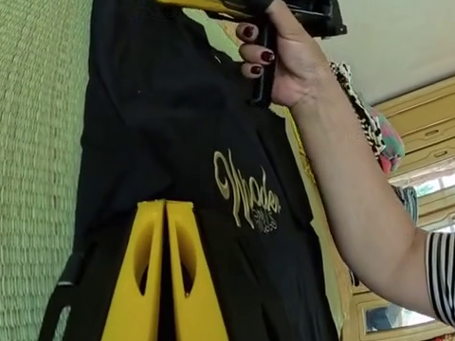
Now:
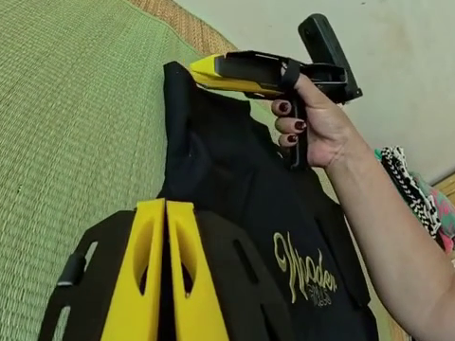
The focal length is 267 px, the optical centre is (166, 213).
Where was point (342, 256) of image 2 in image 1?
[285, 171]
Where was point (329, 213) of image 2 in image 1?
[272, 128]
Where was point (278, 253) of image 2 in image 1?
[219, 177]
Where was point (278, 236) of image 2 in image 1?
[218, 155]
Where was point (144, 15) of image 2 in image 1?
out of view
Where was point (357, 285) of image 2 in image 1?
[301, 204]
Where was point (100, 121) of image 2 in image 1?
out of view
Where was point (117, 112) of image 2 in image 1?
out of view
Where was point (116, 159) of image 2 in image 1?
out of view
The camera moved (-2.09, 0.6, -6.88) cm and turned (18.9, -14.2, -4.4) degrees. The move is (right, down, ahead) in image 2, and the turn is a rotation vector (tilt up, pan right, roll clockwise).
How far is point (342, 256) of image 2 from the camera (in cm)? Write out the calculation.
Same point in image 1: (285, 171)
Lens distortion: too large to triangulate
Depth ≈ 48.0 cm
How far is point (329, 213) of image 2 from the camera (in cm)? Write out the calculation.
Same point in image 1: (272, 128)
Lens distortion: too large to triangulate
Depth ≈ 54.5 cm
